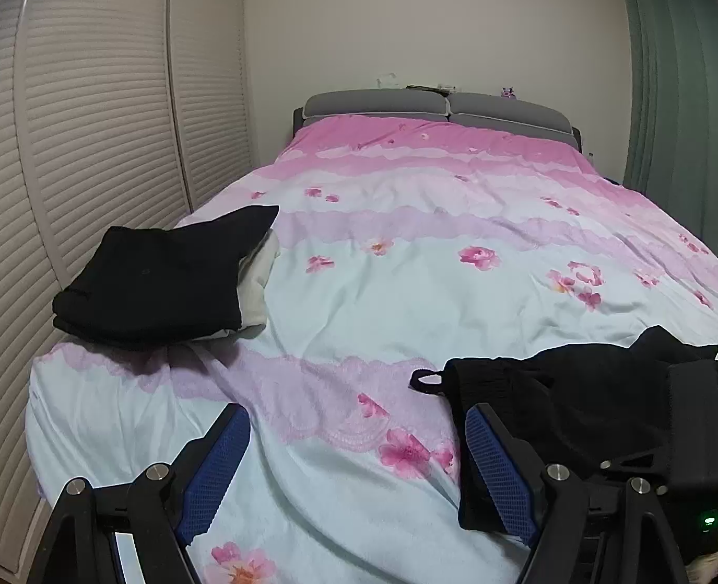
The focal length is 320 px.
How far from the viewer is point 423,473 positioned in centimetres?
21.4

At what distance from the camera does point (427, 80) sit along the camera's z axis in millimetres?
1837

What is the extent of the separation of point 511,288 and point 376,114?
1.716 m

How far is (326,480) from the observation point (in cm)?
21.8

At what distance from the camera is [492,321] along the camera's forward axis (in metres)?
0.375

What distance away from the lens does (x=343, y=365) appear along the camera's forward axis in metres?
0.338

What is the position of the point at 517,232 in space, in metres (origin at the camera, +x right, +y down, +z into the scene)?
(0.305, -0.120, 0.564)

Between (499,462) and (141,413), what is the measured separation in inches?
13.28

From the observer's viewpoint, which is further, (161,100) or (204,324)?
(161,100)

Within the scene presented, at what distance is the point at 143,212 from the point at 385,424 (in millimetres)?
1391

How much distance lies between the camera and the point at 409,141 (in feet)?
4.364

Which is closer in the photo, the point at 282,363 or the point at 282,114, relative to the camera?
the point at 282,363

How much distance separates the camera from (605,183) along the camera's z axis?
1.028 metres

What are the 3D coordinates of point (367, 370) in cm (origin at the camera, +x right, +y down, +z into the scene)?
(0.9, 8.2, 32.9)

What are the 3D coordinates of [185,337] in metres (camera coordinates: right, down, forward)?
(-0.190, 0.046, 0.313)

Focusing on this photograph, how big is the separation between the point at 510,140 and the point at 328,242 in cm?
135.3

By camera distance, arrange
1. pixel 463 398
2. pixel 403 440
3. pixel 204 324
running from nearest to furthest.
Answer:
1. pixel 403 440
2. pixel 463 398
3. pixel 204 324

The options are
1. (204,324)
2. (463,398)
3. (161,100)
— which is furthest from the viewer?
(161,100)

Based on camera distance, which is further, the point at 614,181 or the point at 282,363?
the point at 614,181

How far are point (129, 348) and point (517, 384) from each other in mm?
420

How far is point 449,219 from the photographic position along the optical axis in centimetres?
60.4

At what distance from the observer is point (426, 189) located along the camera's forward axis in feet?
2.333

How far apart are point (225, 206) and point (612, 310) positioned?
33.51 inches
